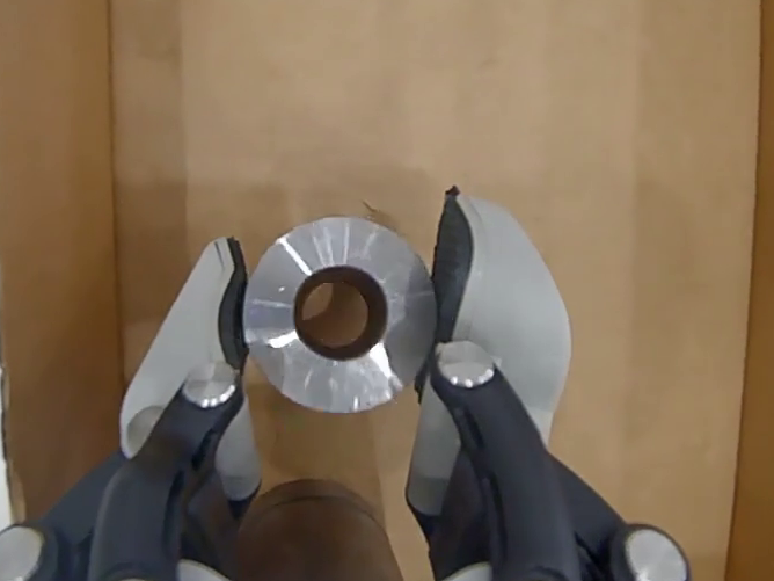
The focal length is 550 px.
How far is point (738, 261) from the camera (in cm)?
17.4
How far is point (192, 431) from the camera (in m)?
0.081
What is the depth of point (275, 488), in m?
0.163
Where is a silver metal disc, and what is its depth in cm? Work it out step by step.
Pixel: (360, 258)
Edges: (339, 217), (339, 412)
Size in the image = 412 − 217 = 195 px
Physical size ≈ 4.0 cm
Depth = focal length × physical size ÷ size in the image = 550 × 4.0 ÷ 195 = 11.3 cm
